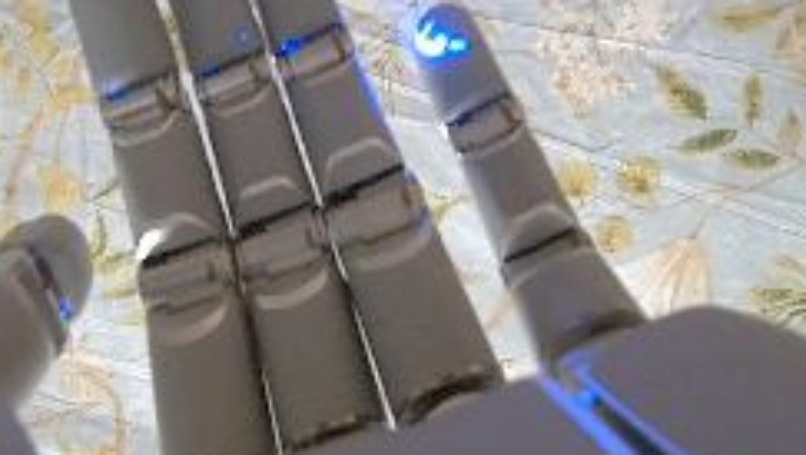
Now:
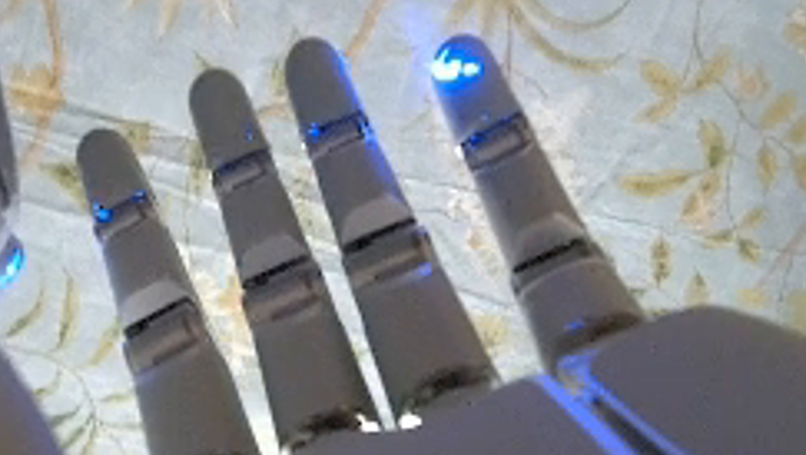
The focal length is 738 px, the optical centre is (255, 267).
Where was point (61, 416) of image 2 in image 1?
hidden
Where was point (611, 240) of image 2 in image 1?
[702, 79]
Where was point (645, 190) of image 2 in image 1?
[737, 25]
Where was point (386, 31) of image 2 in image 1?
out of view
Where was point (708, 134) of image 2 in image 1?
out of view
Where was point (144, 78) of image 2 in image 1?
out of view
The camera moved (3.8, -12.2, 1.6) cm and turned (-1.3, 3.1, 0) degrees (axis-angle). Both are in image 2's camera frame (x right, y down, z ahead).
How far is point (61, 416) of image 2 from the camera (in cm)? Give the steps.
Match in image 1: hidden, so can't triangulate
Depth by eye ≈ 62.8 cm
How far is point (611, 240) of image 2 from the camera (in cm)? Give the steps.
Match in image 1: (702, 79)
Lens distortion: small, but non-square pixels can throw off triangulation
Depth by eye ≈ 54.2 cm
